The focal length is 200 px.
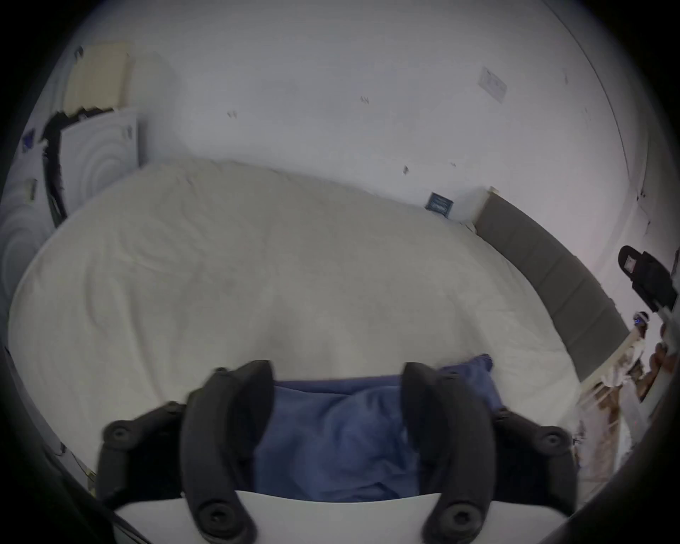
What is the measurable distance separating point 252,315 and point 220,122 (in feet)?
3.530

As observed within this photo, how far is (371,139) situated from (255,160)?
0.616 m

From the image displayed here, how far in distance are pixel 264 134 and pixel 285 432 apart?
3.743 feet

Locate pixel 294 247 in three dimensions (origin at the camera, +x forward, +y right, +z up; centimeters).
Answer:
(43.8, -10.1, 5.7)

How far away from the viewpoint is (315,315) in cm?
32.4

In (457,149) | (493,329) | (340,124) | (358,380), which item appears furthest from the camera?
(457,149)

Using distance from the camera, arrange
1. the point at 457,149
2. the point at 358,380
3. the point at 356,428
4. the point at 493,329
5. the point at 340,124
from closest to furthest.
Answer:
the point at 356,428, the point at 358,380, the point at 493,329, the point at 340,124, the point at 457,149

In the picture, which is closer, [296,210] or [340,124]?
[296,210]

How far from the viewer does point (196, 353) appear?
0.212 meters

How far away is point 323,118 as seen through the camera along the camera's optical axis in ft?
2.630

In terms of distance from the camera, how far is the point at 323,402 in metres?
0.215

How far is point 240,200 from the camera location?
0.533 metres

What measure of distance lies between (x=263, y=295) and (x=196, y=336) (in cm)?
12.9

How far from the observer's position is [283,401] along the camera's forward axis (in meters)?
0.206

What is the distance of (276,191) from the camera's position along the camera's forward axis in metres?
0.656

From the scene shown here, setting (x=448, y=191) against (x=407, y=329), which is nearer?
(x=407, y=329)

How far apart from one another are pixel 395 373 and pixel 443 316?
20.7cm

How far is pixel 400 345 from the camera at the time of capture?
0.329 meters

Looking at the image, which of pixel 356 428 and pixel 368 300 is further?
pixel 368 300

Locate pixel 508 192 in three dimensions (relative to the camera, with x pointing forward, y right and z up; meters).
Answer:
(1.072, 1.246, 0.597)

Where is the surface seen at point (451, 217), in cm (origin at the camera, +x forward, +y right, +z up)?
(120.7, 75.5, 38.0)

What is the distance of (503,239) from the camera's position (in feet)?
2.890

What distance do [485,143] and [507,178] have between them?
345 millimetres
